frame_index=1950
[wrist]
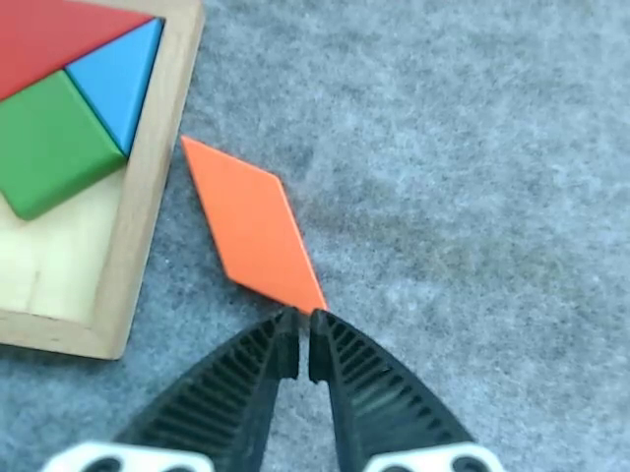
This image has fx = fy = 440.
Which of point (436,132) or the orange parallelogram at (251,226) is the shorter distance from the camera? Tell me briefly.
Closer: the orange parallelogram at (251,226)
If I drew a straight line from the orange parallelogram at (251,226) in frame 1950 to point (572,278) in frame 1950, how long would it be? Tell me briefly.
Roughly 10.9 centimetres in a straight line.
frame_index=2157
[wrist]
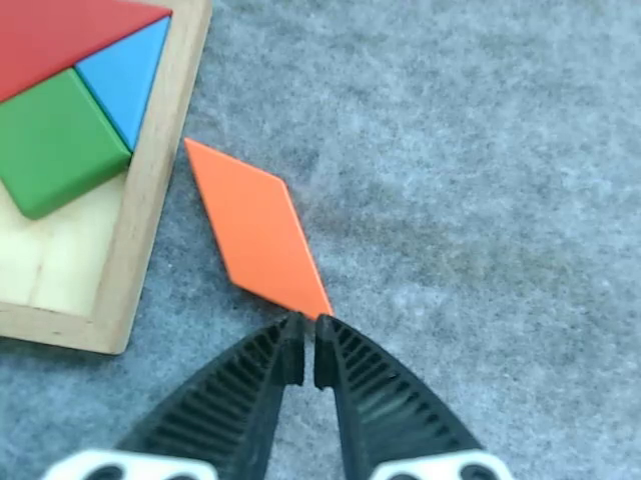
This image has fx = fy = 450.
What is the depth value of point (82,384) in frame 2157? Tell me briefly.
13.2 centimetres.
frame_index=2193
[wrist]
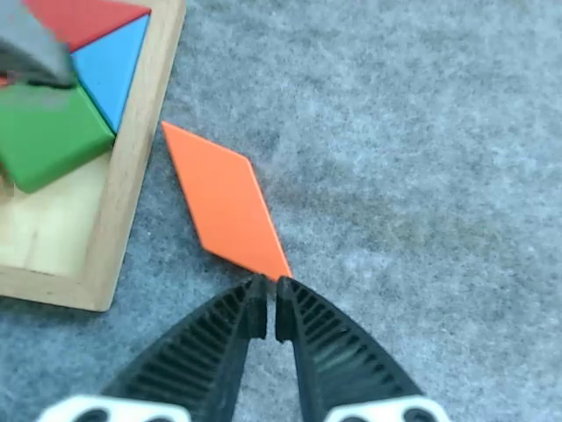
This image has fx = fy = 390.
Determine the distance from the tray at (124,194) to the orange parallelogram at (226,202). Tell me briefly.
About 3.6 centimetres.
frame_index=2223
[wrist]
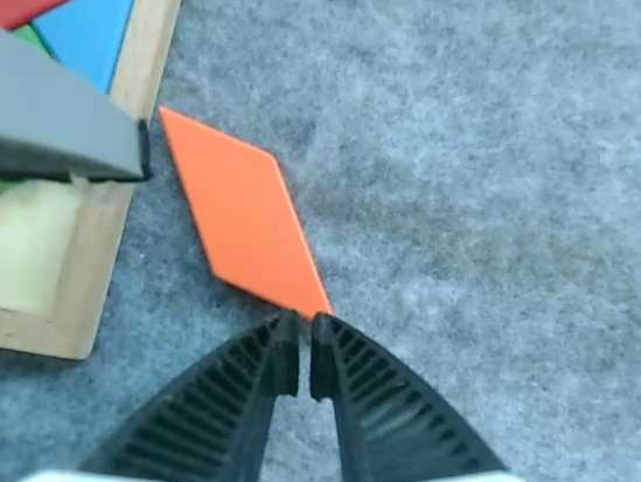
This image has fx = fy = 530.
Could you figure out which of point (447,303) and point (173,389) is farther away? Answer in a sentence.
That would be point (447,303).
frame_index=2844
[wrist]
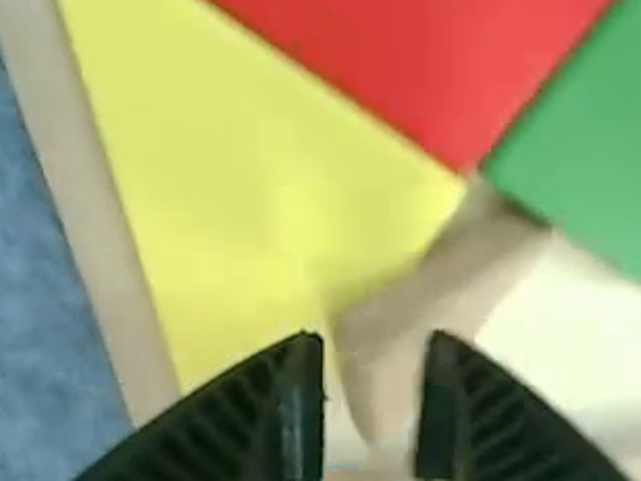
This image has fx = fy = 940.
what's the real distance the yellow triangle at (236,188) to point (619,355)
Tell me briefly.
Looks like 6.5 centimetres.
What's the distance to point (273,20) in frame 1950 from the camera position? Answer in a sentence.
That's 16.2 centimetres.
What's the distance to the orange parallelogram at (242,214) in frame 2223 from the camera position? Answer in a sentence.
It's roughly 13.5 centimetres from the lens.
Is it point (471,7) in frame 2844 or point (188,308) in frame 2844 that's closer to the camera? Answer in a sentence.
Point (471,7) in frame 2844 is nearer the lens.
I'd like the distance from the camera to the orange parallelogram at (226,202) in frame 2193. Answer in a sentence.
The orange parallelogram at (226,202) in frame 2193 sits about 13.5 centimetres away.
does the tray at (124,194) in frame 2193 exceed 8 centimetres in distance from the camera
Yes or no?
yes
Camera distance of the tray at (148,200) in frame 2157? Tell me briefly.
About 13.8 centimetres.
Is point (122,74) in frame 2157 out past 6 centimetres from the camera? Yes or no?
yes
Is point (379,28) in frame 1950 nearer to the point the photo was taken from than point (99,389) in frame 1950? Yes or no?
no
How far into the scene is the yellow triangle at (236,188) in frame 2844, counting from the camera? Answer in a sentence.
The depth is 13.3 centimetres.
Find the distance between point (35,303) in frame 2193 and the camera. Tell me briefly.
Estimated at 13.3 centimetres.
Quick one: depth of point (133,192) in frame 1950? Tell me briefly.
Roughly 13.8 centimetres.
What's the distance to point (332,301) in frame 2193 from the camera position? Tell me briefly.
Looks like 14.3 centimetres.
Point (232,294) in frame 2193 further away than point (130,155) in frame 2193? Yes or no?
no
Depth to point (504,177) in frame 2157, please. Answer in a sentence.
Point (504,177) in frame 2157 sits about 15.7 centimetres away.
